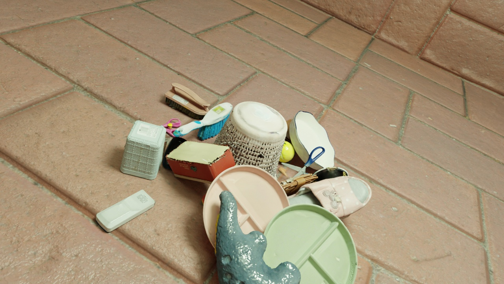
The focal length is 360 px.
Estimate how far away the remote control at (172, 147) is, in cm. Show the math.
Edge pixels: (180, 137), (164, 168)
Physical span parallel to the image plane ≈ 9.5 cm
Span in the image = √((180 − 164)² + (168 − 137)²) = 35 px
Depth = focal length × physical span ÷ span in the image = 360 × 9.5 ÷ 35 = 97.7 cm
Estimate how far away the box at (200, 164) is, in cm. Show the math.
Edge pixels: (166, 156), (234, 166)
Physical span parallel to the image plane ≈ 17.0 cm
Span in the image = √((234 − 166)² + (166 − 156)²) = 69 px
Depth = focal length × physical span ÷ span in the image = 360 × 17.0 ÷ 69 = 88.7 cm
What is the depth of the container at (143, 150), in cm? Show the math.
Edge pixels: (151, 123), (137, 177)
Physical span parallel to the image plane ≈ 13.7 cm
Span in the image = √((151 − 137)² + (177 − 123)²) = 56 px
Depth = focal length × physical span ÷ span in the image = 360 × 13.7 ÷ 56 = 88.1 cm
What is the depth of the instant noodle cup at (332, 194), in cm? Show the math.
Edge pixels: (339, 167), (339, 217)
Physical span parallel to the image plane ≈ 13.9 cm
Span in the image = 217 − 167 = 50 px
Depth = focal length × physical span ÷ span in the image = 360 × 13.9 ÷ 50 = 100.1 cm
